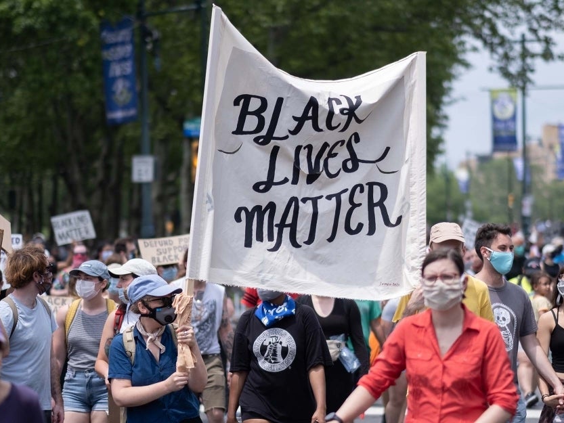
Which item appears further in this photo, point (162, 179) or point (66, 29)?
point (162, 179)

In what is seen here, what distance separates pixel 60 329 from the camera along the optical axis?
7.98m

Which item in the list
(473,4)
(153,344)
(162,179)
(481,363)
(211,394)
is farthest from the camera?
(162,179)

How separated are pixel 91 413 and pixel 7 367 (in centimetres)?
130

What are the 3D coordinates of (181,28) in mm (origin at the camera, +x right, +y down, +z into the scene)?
(-2632, -4769, 28604)

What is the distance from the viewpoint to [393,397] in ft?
30.3

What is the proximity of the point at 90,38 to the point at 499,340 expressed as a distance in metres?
18.3

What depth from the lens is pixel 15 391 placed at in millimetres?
4367

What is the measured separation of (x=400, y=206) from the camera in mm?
6338

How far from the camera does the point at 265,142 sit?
6561 millimetres

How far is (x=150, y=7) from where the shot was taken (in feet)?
93.2

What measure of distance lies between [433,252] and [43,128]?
30646 mm

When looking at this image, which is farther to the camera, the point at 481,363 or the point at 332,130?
the point at 332,130

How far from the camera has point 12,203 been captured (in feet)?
126

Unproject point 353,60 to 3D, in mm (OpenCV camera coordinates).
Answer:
(1804, -3795, 27492)

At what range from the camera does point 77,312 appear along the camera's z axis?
8030 millimetres

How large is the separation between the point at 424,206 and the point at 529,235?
41416mm

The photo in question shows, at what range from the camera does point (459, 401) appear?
4.61 meters

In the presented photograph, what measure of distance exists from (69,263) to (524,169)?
3570 cm

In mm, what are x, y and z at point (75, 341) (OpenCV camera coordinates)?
(-1484, 934, 7890)

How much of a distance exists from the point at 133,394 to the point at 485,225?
96.2 inches

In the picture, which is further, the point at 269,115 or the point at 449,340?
the point at 269,115

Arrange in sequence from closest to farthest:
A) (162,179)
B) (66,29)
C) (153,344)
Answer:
(153,344)
(66,29)
(162,179)
